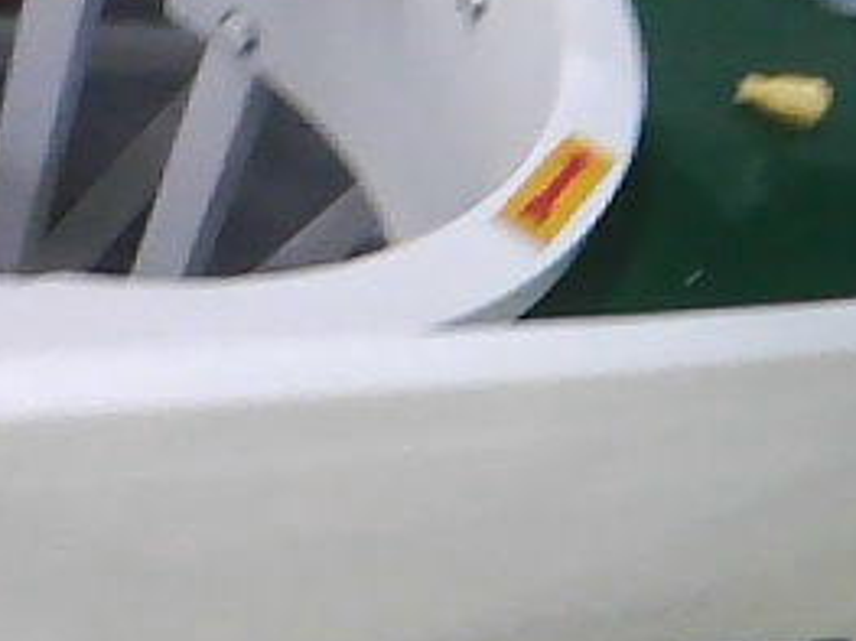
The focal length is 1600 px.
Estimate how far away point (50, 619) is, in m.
0.32
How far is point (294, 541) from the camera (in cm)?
33.0
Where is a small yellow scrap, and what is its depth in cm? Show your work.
Location: (786, 95)
Opposite edges: (736, 98), (830, 103)
Span in the image = √((830 - 736)² + (103 - 98)²) = 94 px
True span ≈ 5.1 cm
Distance = focal length × true span / span in the image = 1600 × 5.1 / 94 = 86.8 cm
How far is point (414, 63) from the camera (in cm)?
81.7
